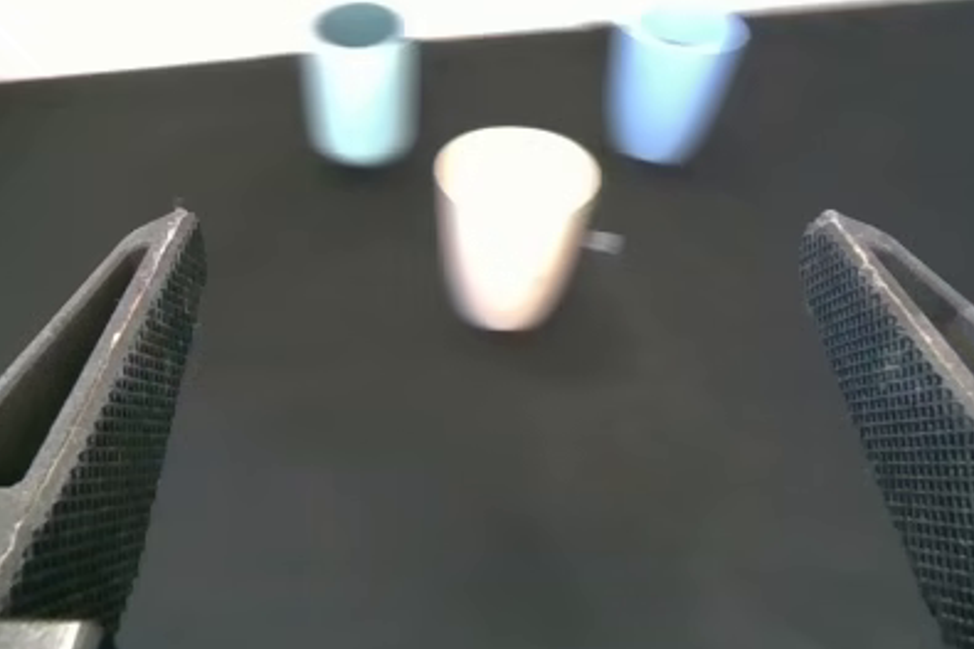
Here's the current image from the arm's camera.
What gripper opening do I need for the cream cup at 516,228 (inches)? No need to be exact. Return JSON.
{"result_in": 3}
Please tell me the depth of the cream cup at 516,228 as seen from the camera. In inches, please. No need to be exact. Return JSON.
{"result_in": 16}
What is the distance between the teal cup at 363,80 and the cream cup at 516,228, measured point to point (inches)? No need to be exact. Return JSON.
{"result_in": 7}
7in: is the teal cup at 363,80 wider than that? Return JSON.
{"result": false}
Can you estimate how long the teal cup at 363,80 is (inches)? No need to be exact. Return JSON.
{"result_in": 5}
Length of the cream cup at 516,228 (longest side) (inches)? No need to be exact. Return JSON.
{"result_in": 5}
